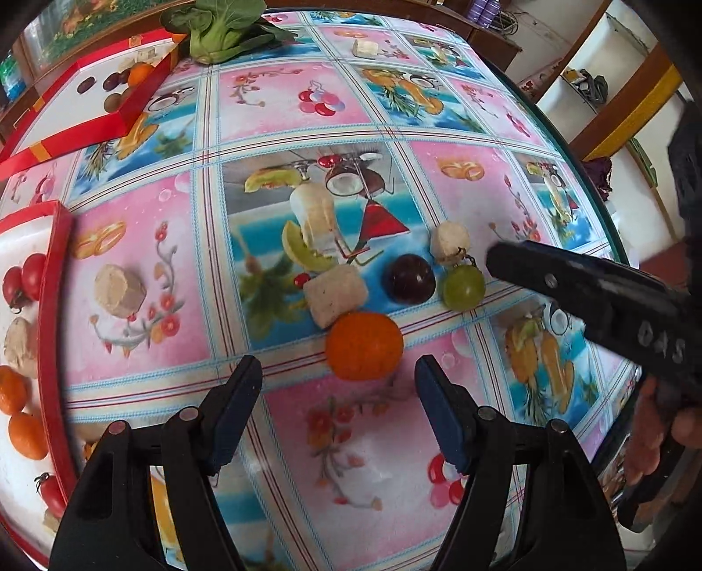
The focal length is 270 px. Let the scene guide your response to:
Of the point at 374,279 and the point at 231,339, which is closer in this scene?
the point at 231,339

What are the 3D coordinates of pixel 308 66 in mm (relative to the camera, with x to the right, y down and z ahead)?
(-31, -238, 218)

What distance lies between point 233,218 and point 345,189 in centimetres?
7.5

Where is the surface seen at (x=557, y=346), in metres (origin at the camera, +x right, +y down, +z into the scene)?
(0.182, 0.048, 0.165)

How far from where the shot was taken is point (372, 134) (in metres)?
0.192

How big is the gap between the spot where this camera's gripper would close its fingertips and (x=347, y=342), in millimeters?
24

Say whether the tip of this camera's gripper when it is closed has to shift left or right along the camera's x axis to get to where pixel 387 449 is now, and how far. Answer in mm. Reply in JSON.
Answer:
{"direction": "right", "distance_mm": 27}

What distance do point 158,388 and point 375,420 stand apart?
0.118 m

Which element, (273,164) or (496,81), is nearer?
(273,164)

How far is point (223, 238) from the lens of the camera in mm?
147

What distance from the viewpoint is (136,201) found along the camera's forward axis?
143 millimetres

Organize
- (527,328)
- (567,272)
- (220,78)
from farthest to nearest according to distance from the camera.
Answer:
(220,78) > (527,328) > (567,272)

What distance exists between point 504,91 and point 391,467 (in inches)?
21.28

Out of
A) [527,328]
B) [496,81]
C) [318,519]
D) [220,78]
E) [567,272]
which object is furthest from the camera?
[496,81]

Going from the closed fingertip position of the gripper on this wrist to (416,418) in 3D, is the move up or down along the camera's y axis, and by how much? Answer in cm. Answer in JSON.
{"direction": "down", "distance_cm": 3.8}

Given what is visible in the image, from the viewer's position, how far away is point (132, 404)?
0.108 metres

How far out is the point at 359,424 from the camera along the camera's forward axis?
0.420 feet

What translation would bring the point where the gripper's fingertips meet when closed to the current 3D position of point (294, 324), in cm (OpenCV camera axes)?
(-2.2, -1.6, 0.8)

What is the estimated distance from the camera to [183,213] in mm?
146

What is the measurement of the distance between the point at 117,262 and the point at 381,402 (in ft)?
0.591

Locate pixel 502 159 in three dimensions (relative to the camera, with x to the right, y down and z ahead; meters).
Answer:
(0.173, -0.135, 0.221)

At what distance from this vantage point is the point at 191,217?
14.6cm

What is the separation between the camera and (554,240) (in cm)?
20.2

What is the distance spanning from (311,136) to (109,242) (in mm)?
165

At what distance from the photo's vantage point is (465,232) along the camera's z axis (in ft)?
0.507

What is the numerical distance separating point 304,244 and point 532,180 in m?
0.265

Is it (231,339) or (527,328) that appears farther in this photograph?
(527,328)
